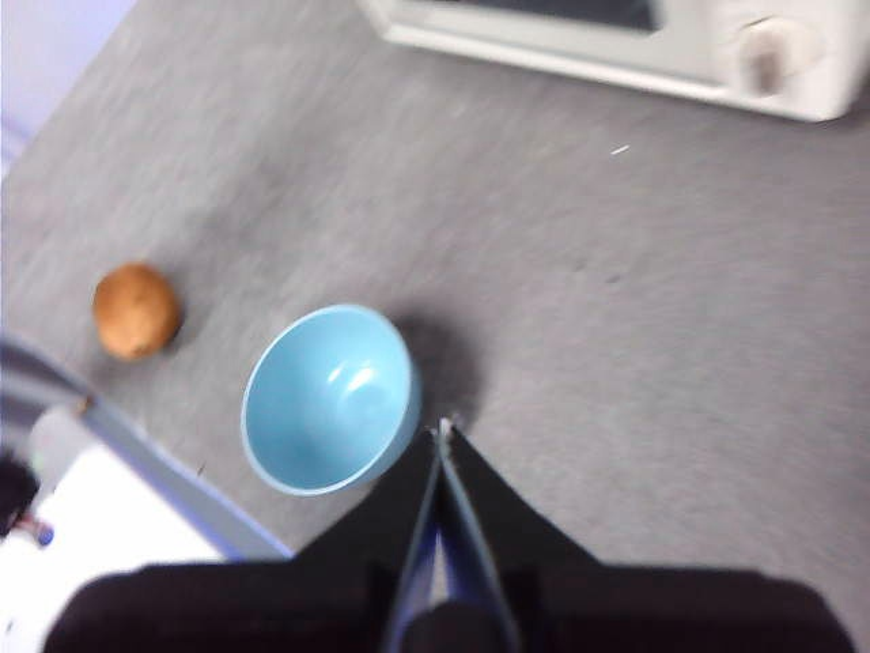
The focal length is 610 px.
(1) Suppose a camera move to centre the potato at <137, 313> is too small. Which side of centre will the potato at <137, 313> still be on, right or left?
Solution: Left
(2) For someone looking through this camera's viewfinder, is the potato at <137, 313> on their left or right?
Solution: Left
